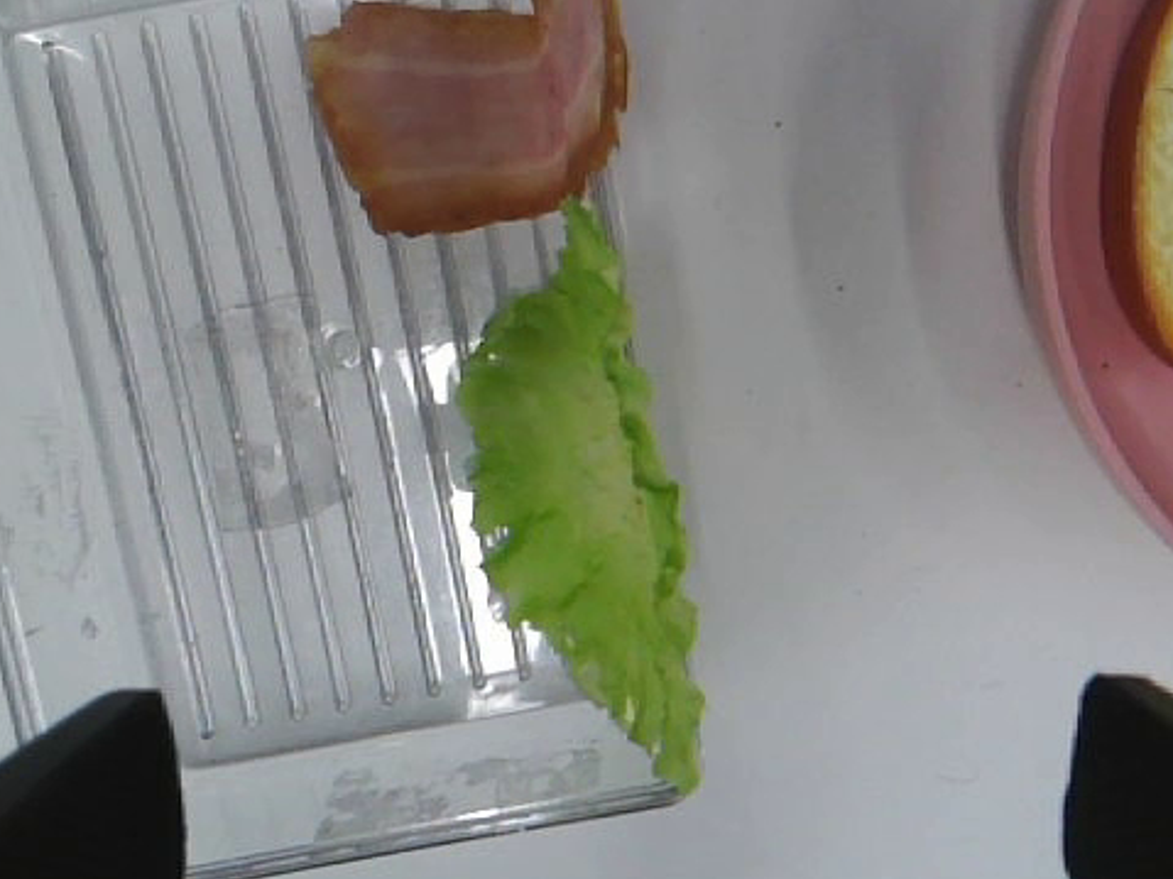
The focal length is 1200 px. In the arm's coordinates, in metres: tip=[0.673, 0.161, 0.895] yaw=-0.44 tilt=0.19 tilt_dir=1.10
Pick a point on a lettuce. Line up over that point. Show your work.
Lettuce: at (574, 493)
Spot straight below the gripper: (605, 480)
Error right in the picture ≈ -0.007 m
Error up in the picture ≈ -0.004 m
Picture right, in the arm's axes = (cos(yaw), sin(yaw)) = (cos(-0.44), sin(-0.44)) = (0.905, -0.426)
Picture up, in the arm's axes = (-sin(yaw), cos(yaw)) = (0.426, 0.905)
Move = error right · picture right + error up · picture up = -0.007 · (0.905, -0.426) + (-0.004) · (0.426, 0.905) = (-0.008, -0.001) m
New position = tip + move = (0.673, 0.161) + (-0.008, -0.001) = (0.665, 0.160) m
Distance to move = √((-0.008)² + (-0.001)²) = 0.008 m
Already lined up (within 0.02 m)? 0.008 < 0.02, so yes
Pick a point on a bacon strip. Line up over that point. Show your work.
Bacon strip: at (466, 118)
Spot straight below the gripper: (605, 480)
Error right in the picture ≈ -0.031 m
Error up in the picture ≈ 0.078 m
Picture right, in the arm's axes = (cos(yaw), sin(yaw)) = (cos(-0.44), sin(-0.44)) = (0.905, -0.426)
Picture up, in the arm's axes = (-sin(yaw), cos(yaw)) = (0.426, 0.905)
Move = error right · picture right + error up · picture up = -0.031 · (0.905, -0.426) + 0.078 · (0.426, 0.905) = (0.005, 0.084) m
New position = tip + move = (0.673, 0.161) + (0.005, 0.084) = (0.678, 0.245) m
Distance to move = √(0.005² + 0.084²) = 0.084 m
Already lined up (within 0.02 m)? 0.084 ≥ 0.02, so no
